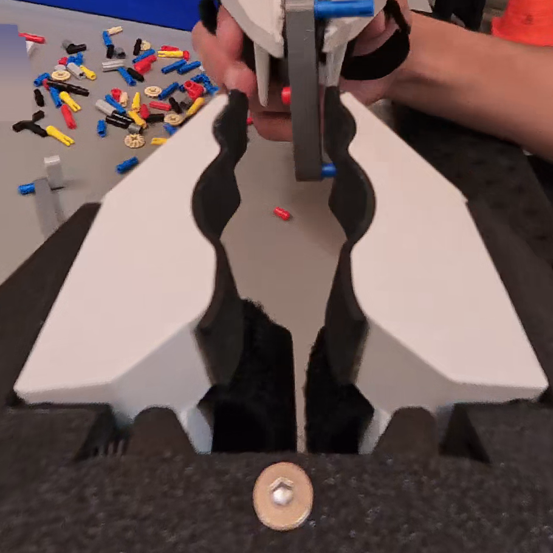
- Is it more than 49 mm from the camera to the surface at (448, 286)? Yes or no?
- Yes
- Which is the far one, the surface at (52, 225) or the surface at (128, 261)? Use a full sentence.
- Of the surface at (52, 225) and the surface at (128, 261), the more remote from the camera is the surface at (52, 225).
- Who's farther from the camera here, the surface at (332, 350) or the surface at (313, 363)? Use a full sentence.
- Of the surface at (332, 350) and the surface at (313, 363), the camera is farther from the surface at (313, 363).
- For this image, determine the depth of the surface at (340, 183). Use a full sentence.
- Along the camera's viewing axis, the surface at (340, 183) is 104 mm out.
- Measure the straight-line distance from the surface at (340, 183) to the surface at (313, 363). Use a full sentence.
- From the surface at (340, 183) to the surface at (313, 363) it is 161 mm.
- What distance separates the surface at (472, 212) from the camera? Use a full sentence.
- The distance between the lens and the surface at (472, 212) is 92 mm.
